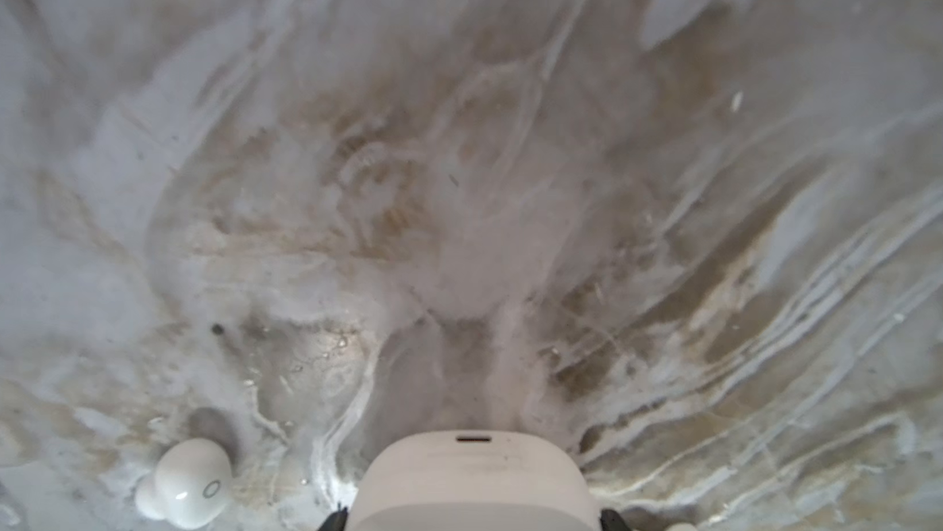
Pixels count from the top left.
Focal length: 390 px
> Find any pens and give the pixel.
This photo doesn't show any pens.
> Where in the image can you see a tiny white round-headed earbud?
(187, 491)
